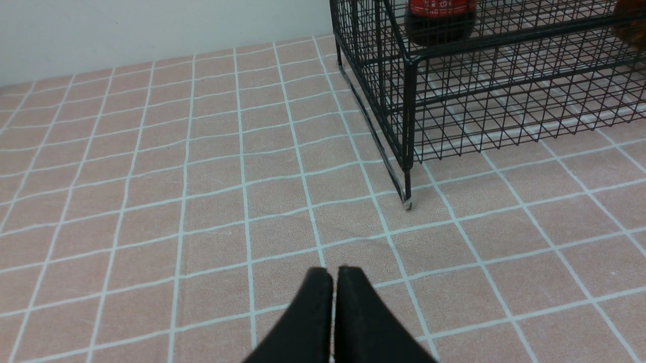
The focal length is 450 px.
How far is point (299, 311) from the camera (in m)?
0.091
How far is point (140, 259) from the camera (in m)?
0.322
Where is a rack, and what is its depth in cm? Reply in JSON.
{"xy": [568, 87], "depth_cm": 41.7}
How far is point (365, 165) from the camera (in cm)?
37.4
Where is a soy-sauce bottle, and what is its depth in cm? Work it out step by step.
Position in the image: (440, 19)
Opposite edges: (404, 23), (475, 23)
Size in pixels = 475 - 404 = 71 px
Actual size ≈ 6.5 cm
Distance = focal length · actual size / size in pixels = 450 · 6.5 / 71 = 41.2 cm
